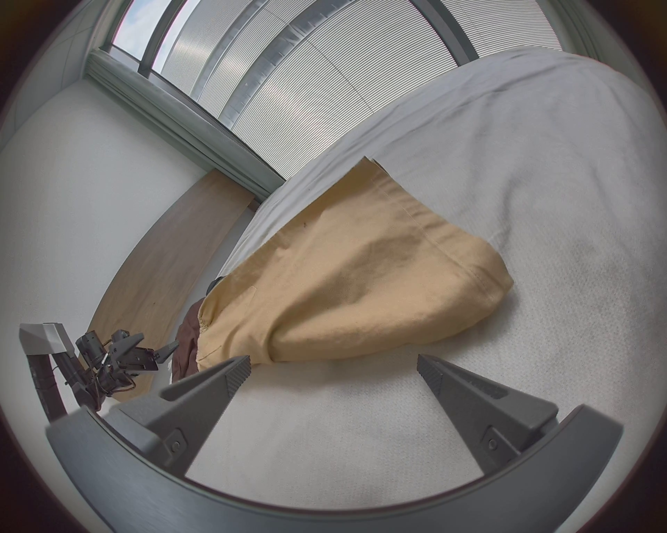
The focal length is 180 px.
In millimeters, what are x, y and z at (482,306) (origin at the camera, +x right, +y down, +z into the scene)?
(79, 21, 77)

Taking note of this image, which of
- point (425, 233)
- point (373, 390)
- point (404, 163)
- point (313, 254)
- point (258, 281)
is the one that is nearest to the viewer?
point (373, 390)

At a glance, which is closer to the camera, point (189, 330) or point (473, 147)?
point (473, 147)

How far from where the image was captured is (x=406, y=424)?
7.9 centimetres

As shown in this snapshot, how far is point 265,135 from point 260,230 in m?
0.82

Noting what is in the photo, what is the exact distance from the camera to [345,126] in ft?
3.02

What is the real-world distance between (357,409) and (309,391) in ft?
0.18

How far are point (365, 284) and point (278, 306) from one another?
0.08 m

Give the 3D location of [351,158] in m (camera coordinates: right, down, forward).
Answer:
(0.049, -0.286, 0.430)

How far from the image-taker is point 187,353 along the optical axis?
0.36 m

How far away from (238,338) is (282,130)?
1258mm

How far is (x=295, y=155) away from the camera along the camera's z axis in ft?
3.61

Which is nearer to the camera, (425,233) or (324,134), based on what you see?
(425,233)

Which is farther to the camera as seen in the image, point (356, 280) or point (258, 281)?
point (258, 281)

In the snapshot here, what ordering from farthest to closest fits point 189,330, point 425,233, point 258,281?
point 189,330 > point 258,281 > point 425,233

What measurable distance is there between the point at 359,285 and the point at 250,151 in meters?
1.39

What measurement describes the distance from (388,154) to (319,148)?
0.97 meters

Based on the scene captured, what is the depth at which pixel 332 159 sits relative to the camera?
0.57m

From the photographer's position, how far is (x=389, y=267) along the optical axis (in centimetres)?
13.3

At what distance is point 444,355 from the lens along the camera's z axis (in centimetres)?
8.9

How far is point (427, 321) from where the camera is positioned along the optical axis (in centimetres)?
8.9

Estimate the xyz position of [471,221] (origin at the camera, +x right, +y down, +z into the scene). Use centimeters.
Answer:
(10.8, -3.5, 11.6)

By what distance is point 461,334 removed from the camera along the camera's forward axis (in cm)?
8.8
